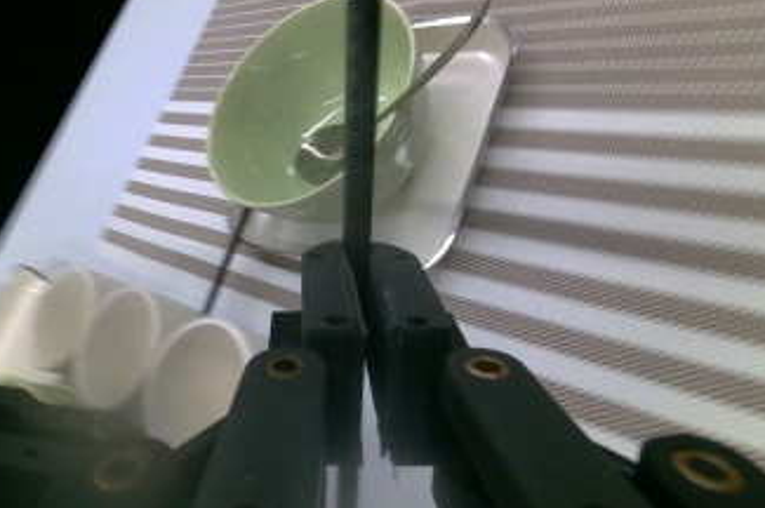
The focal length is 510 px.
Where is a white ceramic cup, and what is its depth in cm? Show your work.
Position in the image: (62, 313)
Edge pixels: (44, 367), (77, 269)
Apparent span = √((77 - 44)² + (367 - 269)²) = 103 px
Physical span ≈ 5.9 cm
Depth = focal length · physical span / apparent span = 510 · 5.9 / 103 = 29.2 cm
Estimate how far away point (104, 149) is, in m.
0.48
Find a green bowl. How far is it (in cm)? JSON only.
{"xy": [281, 99], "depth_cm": 30.1}
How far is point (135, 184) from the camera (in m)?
0.43
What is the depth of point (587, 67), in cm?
24.4
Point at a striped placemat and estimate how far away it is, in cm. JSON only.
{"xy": [624, 269], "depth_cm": 20.4}
